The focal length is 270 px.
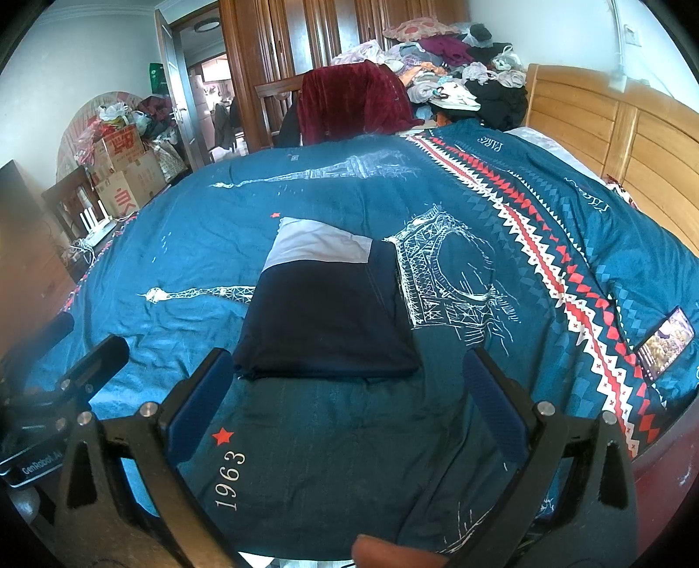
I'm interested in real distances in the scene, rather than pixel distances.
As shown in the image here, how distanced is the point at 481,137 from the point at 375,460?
4.076 feet

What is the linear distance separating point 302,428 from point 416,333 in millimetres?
212

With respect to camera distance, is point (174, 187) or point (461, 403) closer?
point (461, 403)

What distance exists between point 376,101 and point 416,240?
3.971 ft

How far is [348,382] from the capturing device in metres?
0.335

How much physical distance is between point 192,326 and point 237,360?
15.2 centimetres

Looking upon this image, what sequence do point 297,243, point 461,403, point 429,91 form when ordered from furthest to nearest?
point 429,91 → point 297,243 → point 461,403

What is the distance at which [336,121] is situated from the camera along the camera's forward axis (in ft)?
4.684

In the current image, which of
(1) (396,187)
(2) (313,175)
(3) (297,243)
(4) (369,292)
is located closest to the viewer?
(4) (369,292)

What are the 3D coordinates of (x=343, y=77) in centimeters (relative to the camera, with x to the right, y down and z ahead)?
(-0.6, -115.4, 123.7)

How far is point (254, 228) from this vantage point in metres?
0.665

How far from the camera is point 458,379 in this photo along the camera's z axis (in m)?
0.315

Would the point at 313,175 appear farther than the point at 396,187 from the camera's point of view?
Yes

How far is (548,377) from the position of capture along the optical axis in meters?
0.261

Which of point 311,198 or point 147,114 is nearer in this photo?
point 311,198

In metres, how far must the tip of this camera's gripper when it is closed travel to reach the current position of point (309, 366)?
0.226

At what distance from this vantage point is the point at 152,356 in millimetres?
378

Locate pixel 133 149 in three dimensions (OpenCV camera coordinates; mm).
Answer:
(-1513, -916, 1311)

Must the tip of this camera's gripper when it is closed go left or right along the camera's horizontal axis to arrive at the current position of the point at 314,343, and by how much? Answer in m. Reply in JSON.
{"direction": "left", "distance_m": 0.042}

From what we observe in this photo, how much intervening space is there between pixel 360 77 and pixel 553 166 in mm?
1179

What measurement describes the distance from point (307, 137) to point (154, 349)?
1.527 meters

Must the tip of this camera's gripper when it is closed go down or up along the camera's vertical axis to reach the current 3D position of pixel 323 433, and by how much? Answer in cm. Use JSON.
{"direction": "down", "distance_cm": 15.3}

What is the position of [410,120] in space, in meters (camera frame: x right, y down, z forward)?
(0.394, -0.922, 1.354)

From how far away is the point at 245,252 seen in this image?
1.950 feet

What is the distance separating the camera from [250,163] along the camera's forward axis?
1124 millimetres

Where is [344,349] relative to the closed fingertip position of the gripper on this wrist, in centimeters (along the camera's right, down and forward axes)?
(-0.1, 6.0, 21.9)

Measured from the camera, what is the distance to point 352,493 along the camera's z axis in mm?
222
